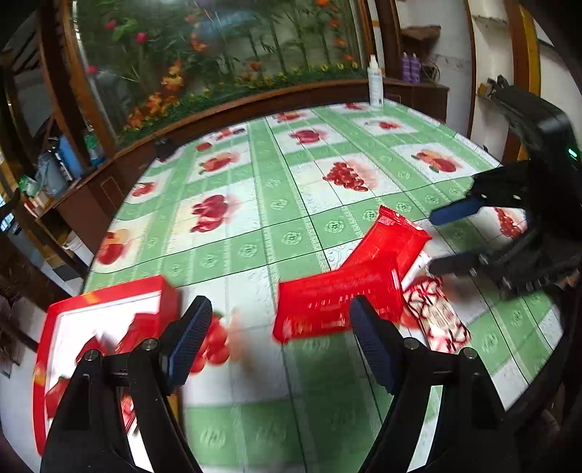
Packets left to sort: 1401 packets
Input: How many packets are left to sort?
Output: There are 1401 packets left to sort.
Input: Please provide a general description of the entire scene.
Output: A table with a green and white covering stands beside a large window, and several red packets lie upon it. A red-edged box with a white interior is at the lower left, and plants with orange blooms are visible beyond the glass. Black gripper fingers extend into the view from the bottom and the right.
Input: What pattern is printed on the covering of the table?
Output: Green and white checks with red fruit
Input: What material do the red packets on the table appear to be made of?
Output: They appear to be made of glossy plastic film.
Input: How far into the scene is the green fruit-print tablecloth @ <254, 203>, counting from the camera? Give it in metres. No need to be exact.
Output: Approx. 0.32 metres.
